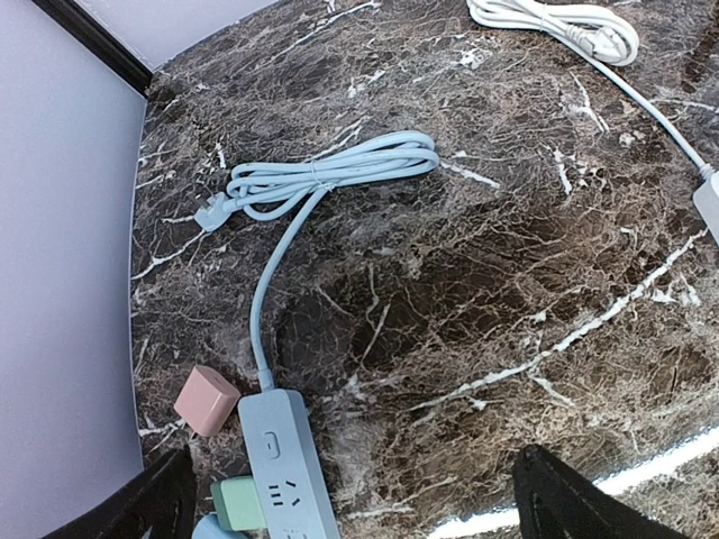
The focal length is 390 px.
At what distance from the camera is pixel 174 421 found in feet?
0.999

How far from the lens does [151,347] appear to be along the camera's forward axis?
1.100ft

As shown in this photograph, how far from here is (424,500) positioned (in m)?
0.227

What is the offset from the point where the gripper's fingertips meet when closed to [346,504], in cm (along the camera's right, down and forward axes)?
(-0.5, 11.3, 14.9)

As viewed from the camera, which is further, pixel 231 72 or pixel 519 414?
pixel 231 72

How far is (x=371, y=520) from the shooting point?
0.233 meters

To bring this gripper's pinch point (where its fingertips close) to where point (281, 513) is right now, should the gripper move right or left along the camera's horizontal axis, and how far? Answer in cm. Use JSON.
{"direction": "left", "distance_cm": 5.0}

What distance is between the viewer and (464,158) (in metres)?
0.287

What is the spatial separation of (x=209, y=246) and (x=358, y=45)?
25.7 centimetres

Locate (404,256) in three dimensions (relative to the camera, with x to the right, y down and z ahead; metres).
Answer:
(0.040, -0.010, 0.280)

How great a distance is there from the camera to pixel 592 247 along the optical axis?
0.237m

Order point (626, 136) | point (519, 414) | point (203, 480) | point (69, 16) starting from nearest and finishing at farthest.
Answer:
point (519, 414), point (626, 136), point (203, 480), point (69, 16)

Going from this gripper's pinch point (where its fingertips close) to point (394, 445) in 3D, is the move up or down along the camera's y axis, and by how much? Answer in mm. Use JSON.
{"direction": "down", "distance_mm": 65}

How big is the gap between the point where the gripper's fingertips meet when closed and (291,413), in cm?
16.5

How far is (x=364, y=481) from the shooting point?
0.798 feet

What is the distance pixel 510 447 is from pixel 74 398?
1.284ft

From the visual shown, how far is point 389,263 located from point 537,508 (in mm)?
216

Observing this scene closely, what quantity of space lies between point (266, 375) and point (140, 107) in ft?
1.643

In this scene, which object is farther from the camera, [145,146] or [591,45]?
[145,146]

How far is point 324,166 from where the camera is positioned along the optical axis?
27.8cm

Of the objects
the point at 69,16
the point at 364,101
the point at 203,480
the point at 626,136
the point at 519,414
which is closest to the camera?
the point at 519,414

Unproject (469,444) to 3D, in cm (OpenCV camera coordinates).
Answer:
(7.9, 11.5, 22.9)

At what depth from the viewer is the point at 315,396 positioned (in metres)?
0.272

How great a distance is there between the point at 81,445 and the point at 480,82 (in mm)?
513

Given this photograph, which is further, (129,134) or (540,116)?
(129,134)

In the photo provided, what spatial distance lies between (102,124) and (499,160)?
0.501m

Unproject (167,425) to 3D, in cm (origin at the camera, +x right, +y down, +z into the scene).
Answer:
(-16.6, 14.1, 30.6)
